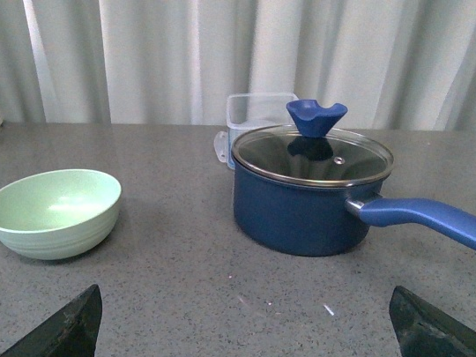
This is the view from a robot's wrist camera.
the green bowl at (54, 215) depth (millimeters): 419
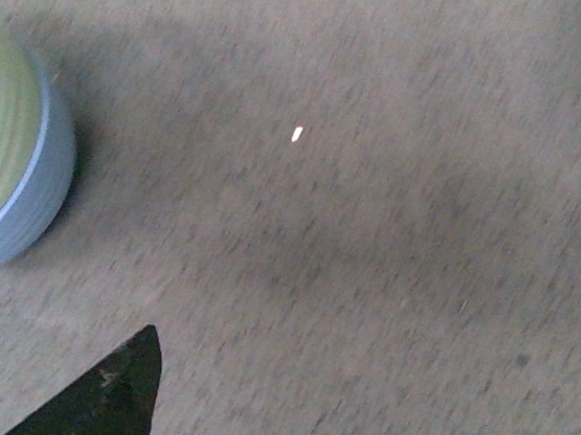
the blue bowl at (31, 207) depth (millimeters): 266
